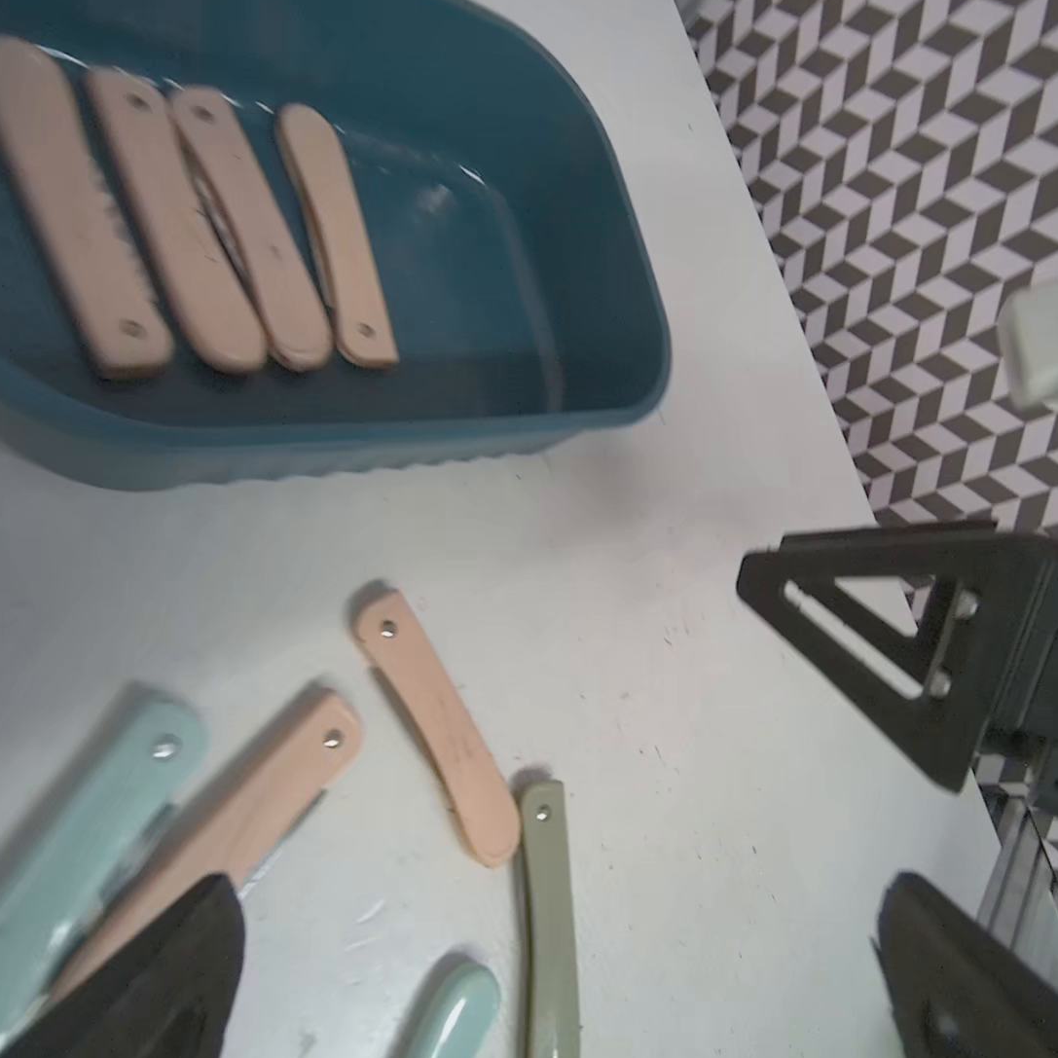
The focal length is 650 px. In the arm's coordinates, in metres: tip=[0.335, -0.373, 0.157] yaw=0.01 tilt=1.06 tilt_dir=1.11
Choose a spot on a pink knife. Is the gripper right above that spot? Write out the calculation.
Pink knife: pixel (240, 822)
Where the gripper would land: (250, 862)
Error right in the image ≈ -0.005 m
Error up in the image ≈ 0.009 m
Image right, in the arm's axes = (cos(yaw), sin(yaw)) = (cos(0.01), sin(0.01)) = (1.000, 0.010)
Image up, in the arm's axes = (-sin(yaw), cos(yaw)) = (-0.010, 1.000)
Move = error right · image right + error up · image up = -0.005 · (1.000, 0.010) + 0.009 · (-0.010, 1.000) = (-0.005, 0.009) m
Goal = tip + move = (0.335, -0.373) + (-0.005, 0.009) = (0.330, -0.364) m
Length of the move = √((-0.005)² + 0.009²) = 0.010 m
Lined up (within 0.02 m)? 0.010 < 0.02, so yes
